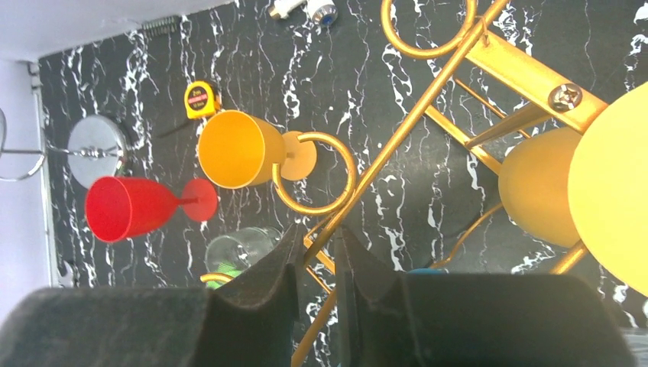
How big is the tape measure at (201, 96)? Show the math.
True size ≈ 5.9 cm
Endpoints: (198, 81), (205, 116)
Size in the image = √((205 - 198)² + (116 - 81)²) = 36 px
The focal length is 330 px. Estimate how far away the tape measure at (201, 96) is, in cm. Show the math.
Distance = focal length · true size / size in the image = 330 · 5.9 / 36 = 54.1 cm
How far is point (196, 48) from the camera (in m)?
0.557
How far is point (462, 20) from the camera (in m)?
0.425
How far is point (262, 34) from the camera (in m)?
0.517
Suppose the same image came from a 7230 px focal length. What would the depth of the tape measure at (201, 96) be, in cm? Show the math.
Distance = focal length · true size / size in the image = 7230 · 5.9 / 36 = 1184.9 cm
